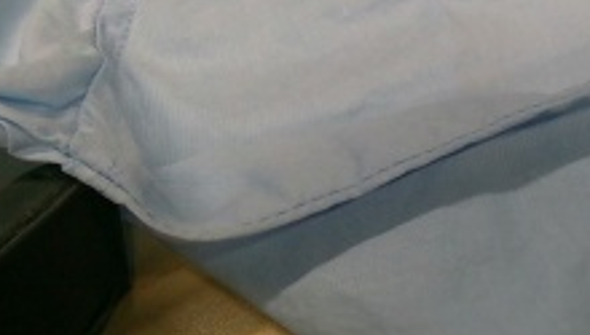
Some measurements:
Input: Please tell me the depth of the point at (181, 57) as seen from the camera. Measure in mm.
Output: 103 millimeters
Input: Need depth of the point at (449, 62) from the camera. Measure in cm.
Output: 9.9 centimeters
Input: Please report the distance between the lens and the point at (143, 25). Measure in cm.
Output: 10.6 centimeters
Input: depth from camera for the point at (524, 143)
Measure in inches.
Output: 3.6 inches
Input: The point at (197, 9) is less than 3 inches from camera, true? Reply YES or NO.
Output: NO
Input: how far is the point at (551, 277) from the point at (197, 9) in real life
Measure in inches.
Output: 3.0 inches
